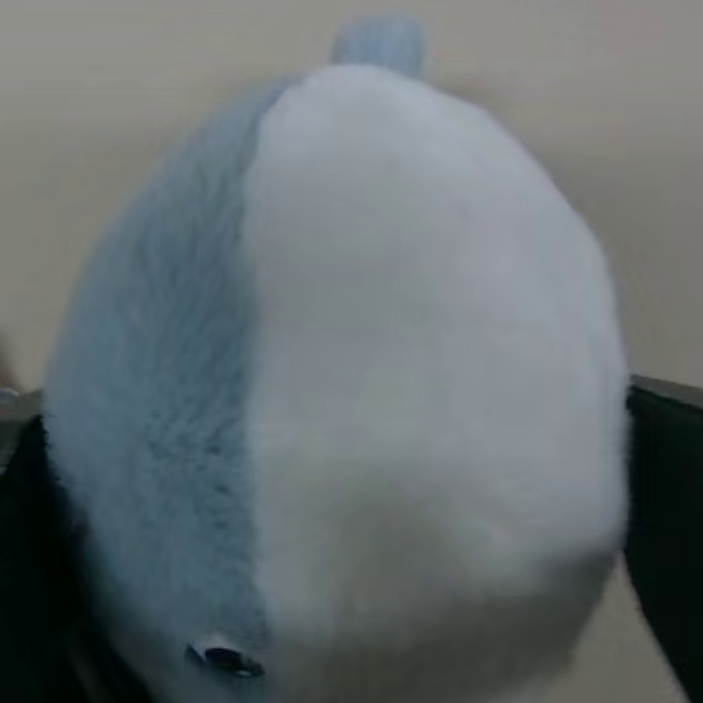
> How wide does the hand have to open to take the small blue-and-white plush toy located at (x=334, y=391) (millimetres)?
around 69 mm
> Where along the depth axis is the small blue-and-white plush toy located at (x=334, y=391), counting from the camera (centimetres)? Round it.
around 7 cm
